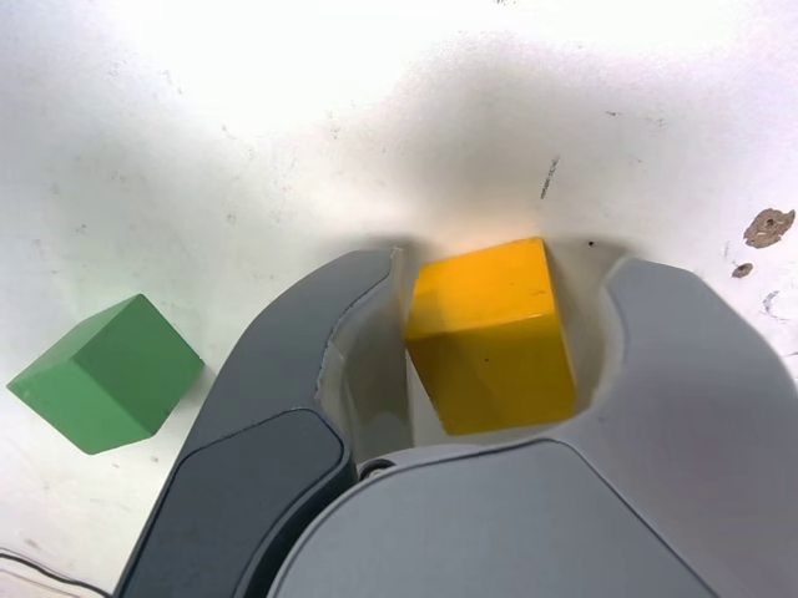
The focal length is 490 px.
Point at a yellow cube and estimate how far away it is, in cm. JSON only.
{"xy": [491, 336], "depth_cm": 12.0}
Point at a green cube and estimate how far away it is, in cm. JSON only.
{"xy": [109, 373], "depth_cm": 16.7}
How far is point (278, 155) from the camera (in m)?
0.150
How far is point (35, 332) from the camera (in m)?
0.214
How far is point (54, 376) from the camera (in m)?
0.163
